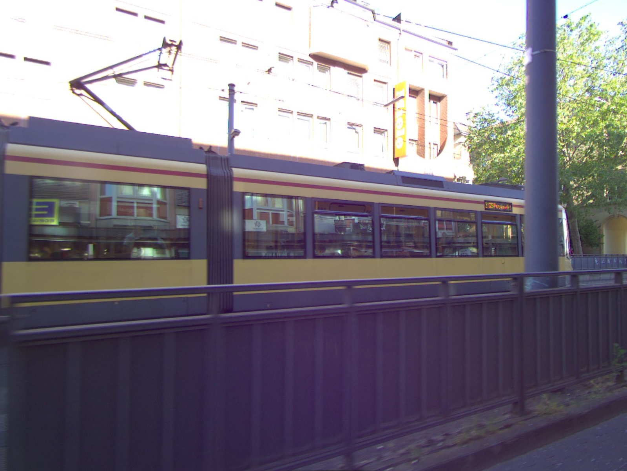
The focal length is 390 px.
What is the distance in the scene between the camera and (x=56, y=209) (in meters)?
6.24

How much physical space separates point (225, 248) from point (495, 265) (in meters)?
7.85

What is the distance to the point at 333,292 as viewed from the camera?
27.9ft

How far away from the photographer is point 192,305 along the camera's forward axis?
7.10 metres

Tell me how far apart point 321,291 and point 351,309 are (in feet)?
4.81

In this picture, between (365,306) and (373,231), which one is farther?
(365,306)

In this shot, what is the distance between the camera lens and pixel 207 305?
23.9ft

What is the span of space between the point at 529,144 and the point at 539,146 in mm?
75

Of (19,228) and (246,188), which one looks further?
(246,188)

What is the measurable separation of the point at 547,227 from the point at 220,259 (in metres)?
5.77

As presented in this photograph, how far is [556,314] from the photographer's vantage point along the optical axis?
2.88m

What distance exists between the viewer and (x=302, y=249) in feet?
27.5

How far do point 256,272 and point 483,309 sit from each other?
5558mm

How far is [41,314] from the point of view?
6.15 meters

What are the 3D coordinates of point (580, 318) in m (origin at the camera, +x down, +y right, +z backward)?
(0.65, 2.18, -3.02)

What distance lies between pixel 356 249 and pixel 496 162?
25.1 m

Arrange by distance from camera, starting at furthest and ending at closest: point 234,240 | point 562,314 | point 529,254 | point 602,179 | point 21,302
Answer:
1. point 602,179
2. point 234,240
3. point 21,302
4. point 529,254
5. point 562,314

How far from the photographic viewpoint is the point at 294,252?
27.5 ft

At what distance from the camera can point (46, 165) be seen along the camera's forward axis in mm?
6260

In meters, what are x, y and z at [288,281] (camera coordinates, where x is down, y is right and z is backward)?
(0.92, -0.51, -8.02)

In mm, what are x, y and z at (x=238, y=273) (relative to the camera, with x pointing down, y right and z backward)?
(711, -1439, -7510)

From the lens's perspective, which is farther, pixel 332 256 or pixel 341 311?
pixel 341 311

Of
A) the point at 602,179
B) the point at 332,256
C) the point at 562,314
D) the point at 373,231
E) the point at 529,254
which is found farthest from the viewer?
the point at 602,179
